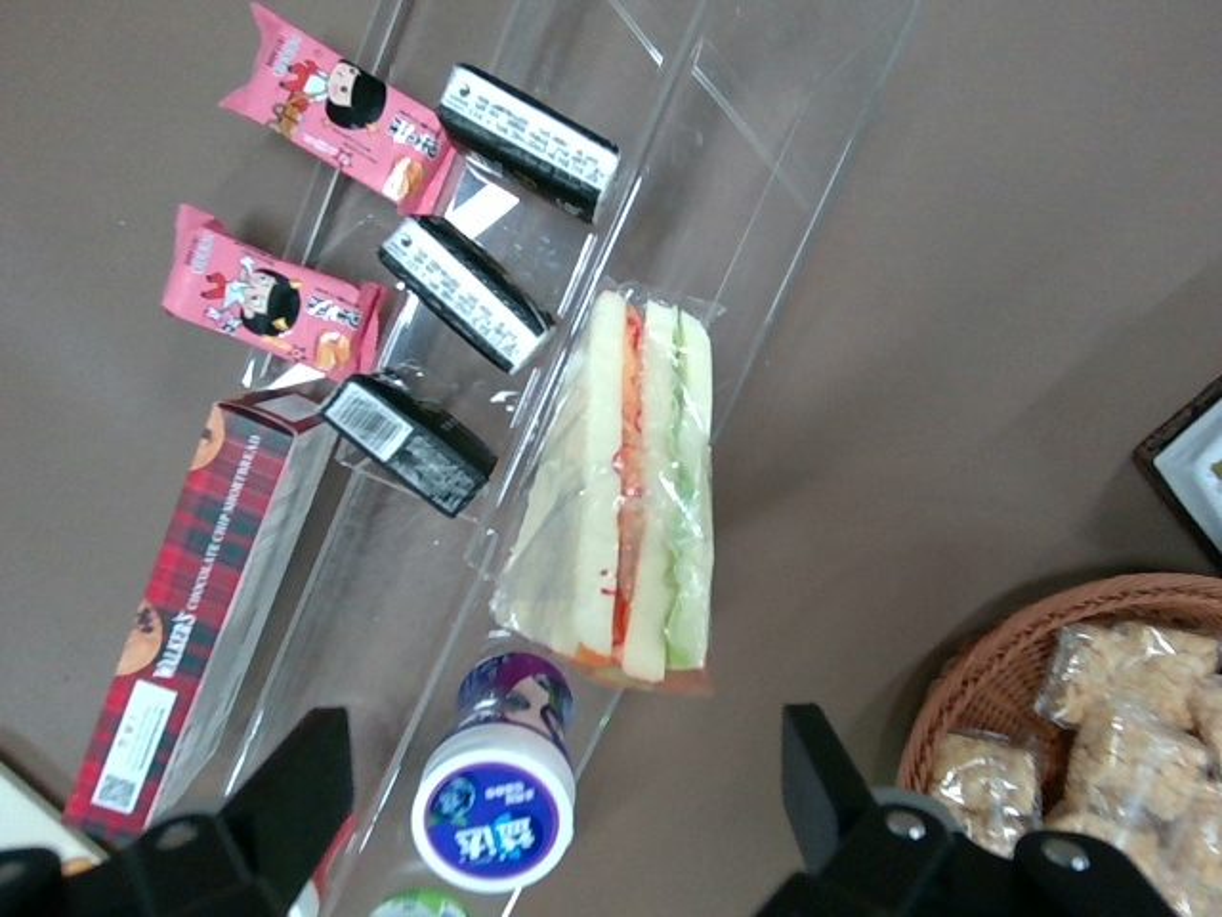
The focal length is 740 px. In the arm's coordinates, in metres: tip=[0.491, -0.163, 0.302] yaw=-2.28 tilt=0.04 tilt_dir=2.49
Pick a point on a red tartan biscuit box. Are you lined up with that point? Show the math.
Red tartan biscuit box: pixel (264, 447)
Where the gripper would land: (584, 621)
Offset right in the image: about -0.157 m
Offset up in the image: about 0.030 m
Image right, in the arm's axes = (cos(yaw), sin(yaw)) = (cos(-2.28), sin(-2.28)) = (-0.651, -0.759)
Image up, in the arm's axes = (-sin(yaw), cos(yaw)) = (0.759, -0.651)
Move = offset right * image right + offset up * image up = -0.157 * (-0.651, -0.759) + 0.030 * (0.759, -0.651) = (0.125, 0.100) m
Target = tip + move = (0.491, -0.163) + (0.125, 0.100) = (0.616, -0.063) m
Length of the move = sqrt(0.125^2 + 0.100^2) = 0.160 m
Lined up (within 0.02 m)? 0.160 >= 0.02, so no
